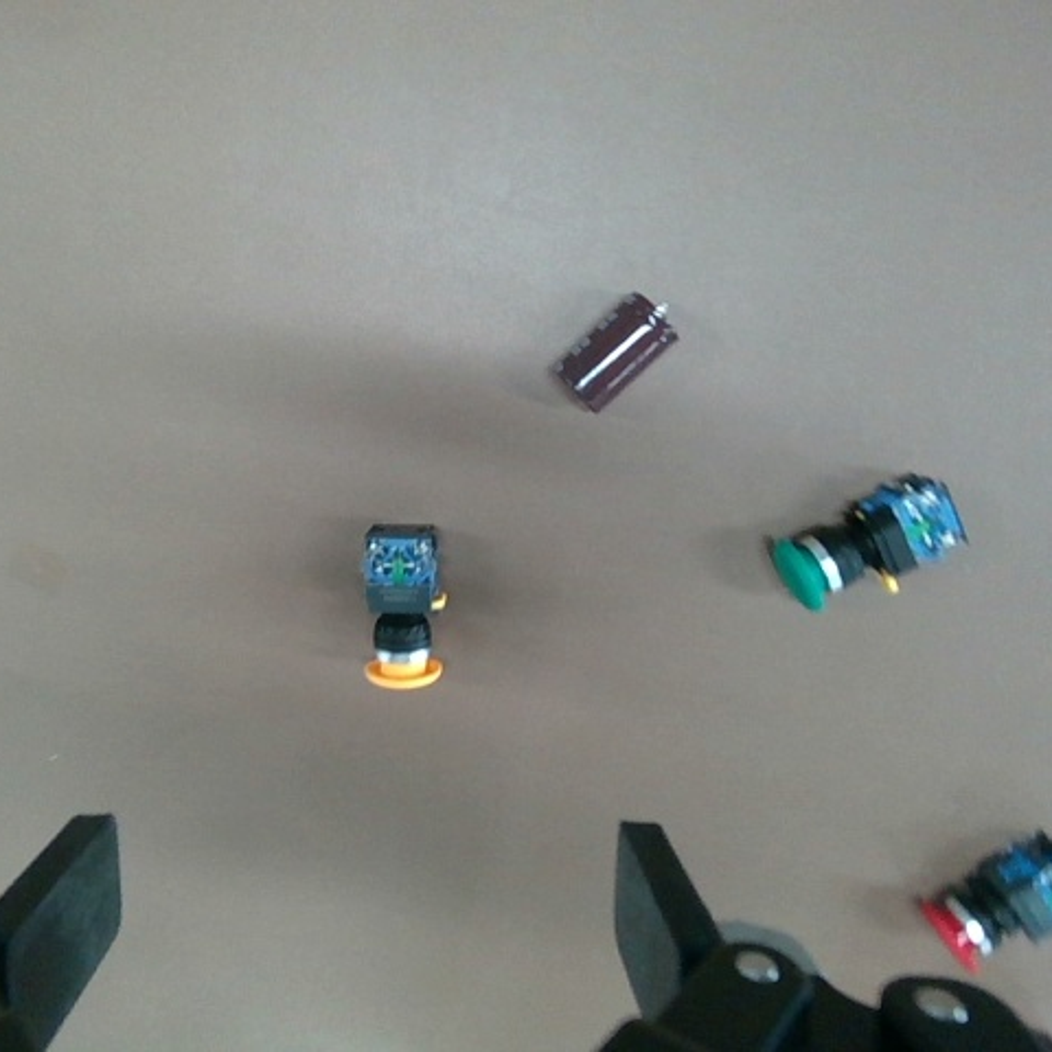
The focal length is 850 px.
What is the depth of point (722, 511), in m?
0.42
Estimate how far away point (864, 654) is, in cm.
43.6
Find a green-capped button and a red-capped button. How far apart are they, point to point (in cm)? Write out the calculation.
Green-capped button: at (866, 551), depth ≈ 39.9 cm
Red-capped button: at (1015, 899), depth ≈ 43.7 cm
Offset across the image ≈ 20.7 cm
Depth offset = 43.7 − 39.9 = 3.8 cm
Straight-line distance = √(offset across the image² + depth offset²) = √(20.7² + 3.8²) = 21.0 cm
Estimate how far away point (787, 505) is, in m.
0.42
